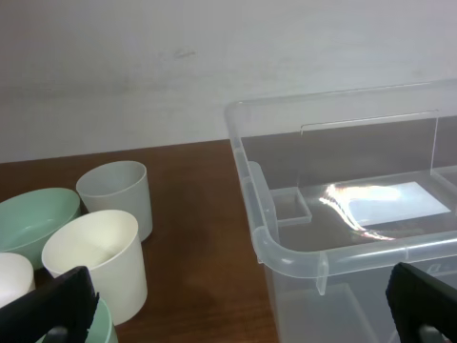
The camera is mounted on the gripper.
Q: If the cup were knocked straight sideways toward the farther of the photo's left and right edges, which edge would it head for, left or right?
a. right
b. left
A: a
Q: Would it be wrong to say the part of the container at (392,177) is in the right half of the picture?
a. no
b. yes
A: a
